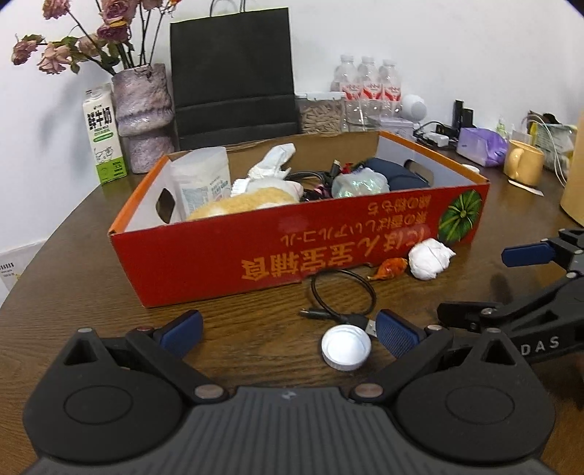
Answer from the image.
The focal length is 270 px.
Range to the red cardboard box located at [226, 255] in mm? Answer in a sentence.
The red cardboard box located at [226, 255] sits about 182 mm away.
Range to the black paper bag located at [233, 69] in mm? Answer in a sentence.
The black paper bag located at [233, 69] sits about 464 mm away.
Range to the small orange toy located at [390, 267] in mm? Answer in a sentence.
The small orange toy located at [390, 267] sits about 209 mm away.
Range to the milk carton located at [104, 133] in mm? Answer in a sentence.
The milk carton located at [104, 133] sits about 471 mm away.
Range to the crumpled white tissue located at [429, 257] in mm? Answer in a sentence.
The crumpled white tissue located at [429, 257] sits about 204 mm away.
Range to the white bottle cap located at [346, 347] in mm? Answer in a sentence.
The white bottle cap located at [346, 347] sits about 153 mm away.
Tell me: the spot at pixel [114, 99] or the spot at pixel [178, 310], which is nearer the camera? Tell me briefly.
The spot at pixel [178, 310], by the look of it.
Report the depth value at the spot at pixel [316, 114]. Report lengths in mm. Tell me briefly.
Maybe 547 mm.
